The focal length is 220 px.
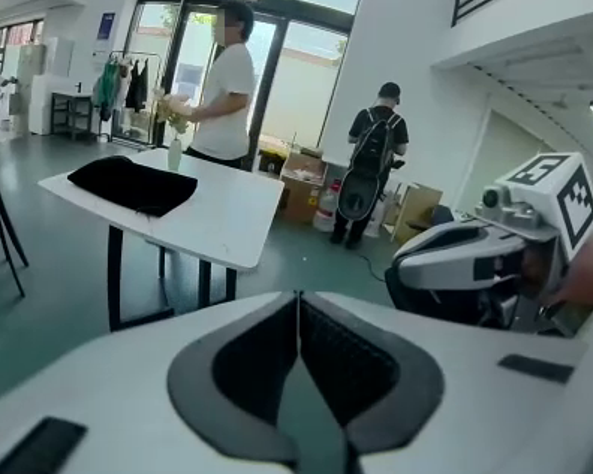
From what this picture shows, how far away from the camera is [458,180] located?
9.858 feet

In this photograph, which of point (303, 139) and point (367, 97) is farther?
point (303, 139)

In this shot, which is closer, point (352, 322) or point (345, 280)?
point (352, 322)

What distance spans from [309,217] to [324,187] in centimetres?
38.6

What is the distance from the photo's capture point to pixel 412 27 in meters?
2.01

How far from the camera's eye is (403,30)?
2049 millimetres

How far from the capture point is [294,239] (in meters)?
2.26

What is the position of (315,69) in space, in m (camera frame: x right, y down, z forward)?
(0.271, -2.371, 2.640)

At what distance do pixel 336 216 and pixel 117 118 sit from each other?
396.0 cm

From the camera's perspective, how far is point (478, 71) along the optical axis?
2187mm

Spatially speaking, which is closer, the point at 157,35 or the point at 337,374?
the point at 337,374

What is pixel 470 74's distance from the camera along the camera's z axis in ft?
7.31

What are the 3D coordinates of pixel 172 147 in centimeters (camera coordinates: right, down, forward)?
(-50.2, -34.1, 79.2)

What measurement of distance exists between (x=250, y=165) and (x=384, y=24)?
2.84 meters

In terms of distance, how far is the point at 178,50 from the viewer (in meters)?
2.48

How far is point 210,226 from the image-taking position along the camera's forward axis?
58.7 cm

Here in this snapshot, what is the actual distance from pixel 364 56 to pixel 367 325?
338.8 cm

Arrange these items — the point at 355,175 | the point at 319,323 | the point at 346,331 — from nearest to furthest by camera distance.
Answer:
the point at 346,331, the point at 319,323, the point at 355,175

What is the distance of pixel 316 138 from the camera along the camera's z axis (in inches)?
121.64

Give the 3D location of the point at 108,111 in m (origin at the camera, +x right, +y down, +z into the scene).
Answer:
(-2.982, -1.781, 2.555)

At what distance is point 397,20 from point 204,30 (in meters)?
2.87

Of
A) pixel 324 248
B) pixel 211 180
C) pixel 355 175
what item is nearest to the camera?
pixel 211 180

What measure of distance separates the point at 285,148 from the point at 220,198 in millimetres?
2605
